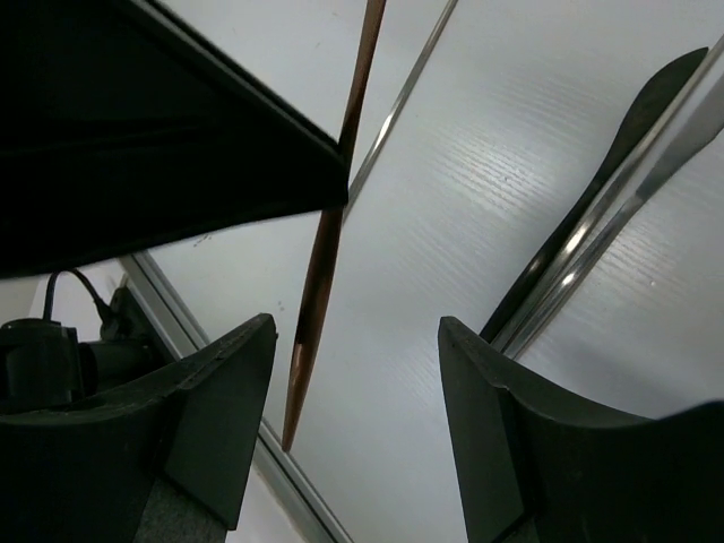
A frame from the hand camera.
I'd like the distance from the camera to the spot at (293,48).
About 36.9 centimetres.
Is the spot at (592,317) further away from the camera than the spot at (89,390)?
No.
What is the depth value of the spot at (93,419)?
About 6.2 centimetres.
